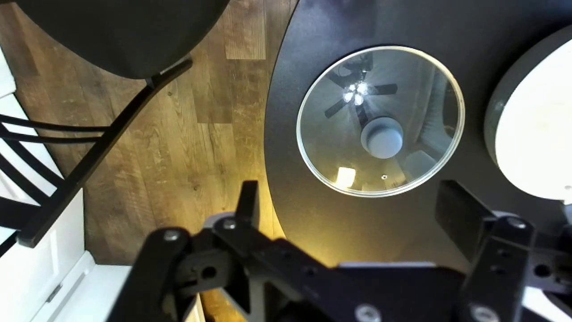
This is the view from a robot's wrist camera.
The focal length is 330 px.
**Suppose the pot at pixel (536,130) gets bumped leftward in the photo. Does that move it toward the centre?**
yes

**To tow the pot at pixel (536,130) closer to the centre of the photo, which side of it should the rope be tied to, left or right?**
left

**If the knob were pushed a little toward the right edge of the frame, would it get farther from the centre?**
yes

